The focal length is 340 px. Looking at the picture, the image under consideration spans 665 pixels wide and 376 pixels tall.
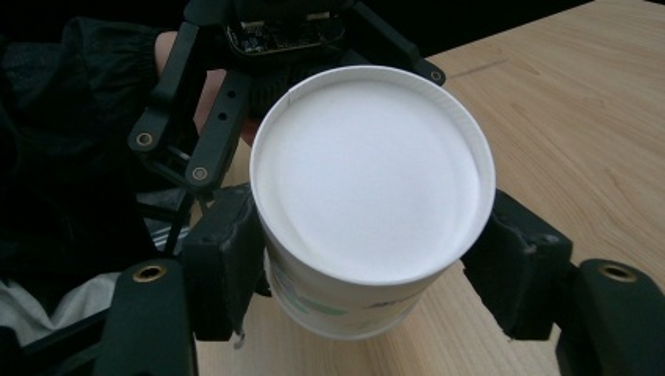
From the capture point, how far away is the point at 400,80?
3.58 inches

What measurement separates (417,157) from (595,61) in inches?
15.80

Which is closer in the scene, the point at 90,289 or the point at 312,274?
the point at 312,274

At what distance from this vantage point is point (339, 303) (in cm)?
8.2

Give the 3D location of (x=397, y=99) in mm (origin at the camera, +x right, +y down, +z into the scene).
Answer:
(17, -23, 90)

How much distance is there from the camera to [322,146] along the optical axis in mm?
86

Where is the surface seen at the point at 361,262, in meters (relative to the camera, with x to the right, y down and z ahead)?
(0.006, 0.016, 0.074)

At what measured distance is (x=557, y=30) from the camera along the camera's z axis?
43.1 cm

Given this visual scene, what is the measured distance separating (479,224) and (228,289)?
2.12 inches

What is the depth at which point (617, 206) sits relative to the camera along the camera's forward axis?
0.772ft

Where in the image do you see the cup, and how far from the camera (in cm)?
[374,195], 8.1 cm

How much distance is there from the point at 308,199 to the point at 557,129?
0.311 m

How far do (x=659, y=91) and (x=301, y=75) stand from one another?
348 mm

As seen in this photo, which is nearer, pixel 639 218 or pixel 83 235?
pixel 639 218

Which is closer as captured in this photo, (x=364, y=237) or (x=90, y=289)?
(x=364, y=237)

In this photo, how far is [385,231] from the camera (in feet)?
0.254

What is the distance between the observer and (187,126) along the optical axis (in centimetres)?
14.3

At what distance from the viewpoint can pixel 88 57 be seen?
0.222 metres
